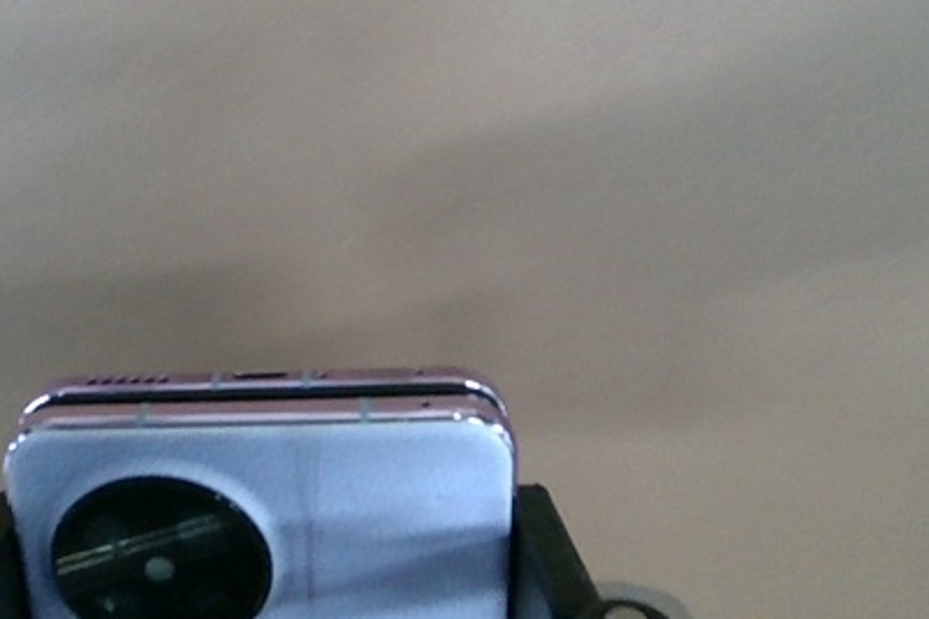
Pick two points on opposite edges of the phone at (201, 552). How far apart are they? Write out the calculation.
True size ≈ 7.3 cm
Edges: (24, 552), (508, 552)
Size in pixels = 508 - 24 = 484 px
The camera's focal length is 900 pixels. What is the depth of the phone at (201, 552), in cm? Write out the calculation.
Distance from the camera = focal length * true size / size in pixels = 900 * 7.3 / 484 = 13.6 cm
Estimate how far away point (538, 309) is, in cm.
25.2
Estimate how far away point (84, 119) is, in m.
0.243
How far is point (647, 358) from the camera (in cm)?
25.4
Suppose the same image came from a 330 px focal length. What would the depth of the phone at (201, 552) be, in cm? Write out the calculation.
Distance from the camera = focal length * true size / size in pixels = 330 * 7.3 / 484 = 5.0 cm
